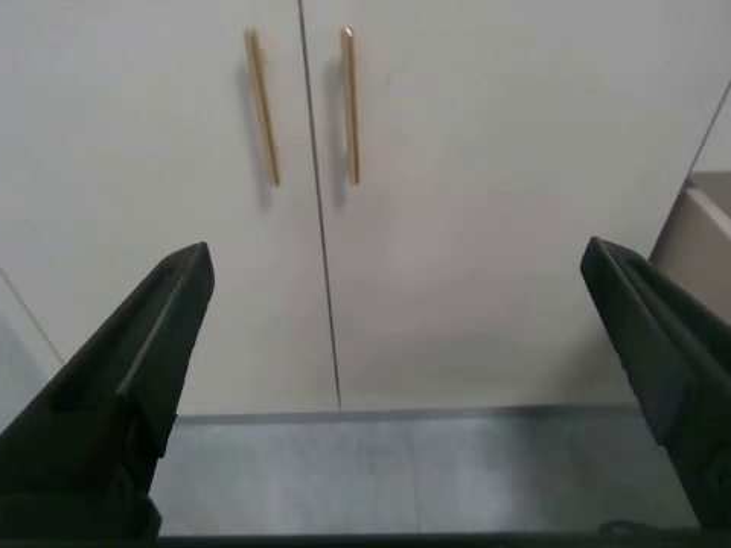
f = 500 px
Comparing how far point (395, 285) and point (580, 168) are from the camera, the farther is point (395, 285).
The image puts point (314, 410) at a depth of 816 millimetres.
Along the camera's viewing axis, point (407, 484) is 837 millimetres out.
Point (320, 318) sits 670 millimetres from the camera.
In this photo, of point (568, 232) and point (483, 34), the more distant one is point (568, 232).
Measured point to point, point (407, 484) and point (314, 410) are 206 millimetres apart.
